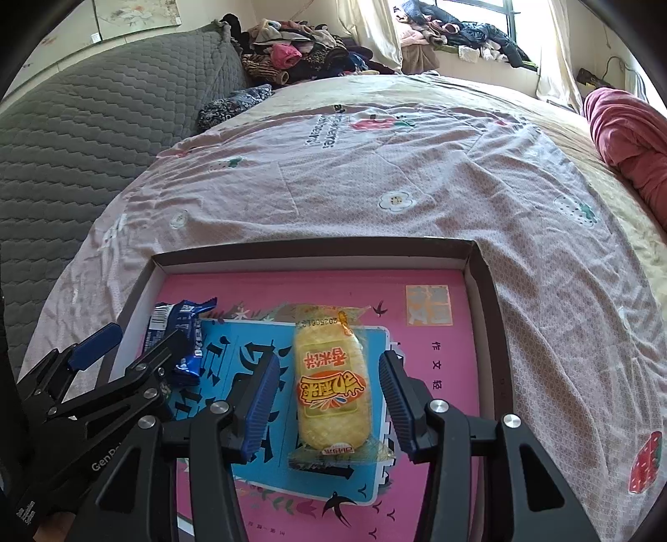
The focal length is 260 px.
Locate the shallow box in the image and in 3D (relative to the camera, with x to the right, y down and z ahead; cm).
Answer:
(486, 292), at (10.1, 0.1, 14.5)

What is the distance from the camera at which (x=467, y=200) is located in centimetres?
21.5

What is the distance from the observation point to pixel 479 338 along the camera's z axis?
0.146 meters

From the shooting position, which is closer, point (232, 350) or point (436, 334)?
point (436, 334)

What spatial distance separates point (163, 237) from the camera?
11.15 inches

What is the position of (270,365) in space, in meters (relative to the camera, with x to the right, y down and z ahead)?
(-0.025, 0.030, 0.100)

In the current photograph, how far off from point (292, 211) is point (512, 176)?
0.890 ft

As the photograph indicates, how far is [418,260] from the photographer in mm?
181

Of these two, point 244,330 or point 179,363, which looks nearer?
point 179,363

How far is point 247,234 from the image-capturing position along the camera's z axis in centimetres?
23.2

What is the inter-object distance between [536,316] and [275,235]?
23.1cm

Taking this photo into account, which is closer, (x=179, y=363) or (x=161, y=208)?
(x=179, y=363)

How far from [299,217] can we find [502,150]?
312 mm

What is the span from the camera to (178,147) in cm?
51.8

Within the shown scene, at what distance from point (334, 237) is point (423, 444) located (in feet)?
0.498

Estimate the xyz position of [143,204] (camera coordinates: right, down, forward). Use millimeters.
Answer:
(-358, -166, 371)

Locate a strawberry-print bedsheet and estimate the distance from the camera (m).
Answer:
(375,167), 0.269 m

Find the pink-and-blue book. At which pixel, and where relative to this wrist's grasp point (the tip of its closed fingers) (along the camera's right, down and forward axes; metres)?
[425, 355], offset (0.059, 0.004, 0.022)

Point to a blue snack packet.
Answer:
(177, 323)

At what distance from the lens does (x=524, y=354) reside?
135mm

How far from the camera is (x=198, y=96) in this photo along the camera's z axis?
0.718 metres

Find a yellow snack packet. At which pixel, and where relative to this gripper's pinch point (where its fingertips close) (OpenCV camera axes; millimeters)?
(332, 386), offset (-1, 13, -3)
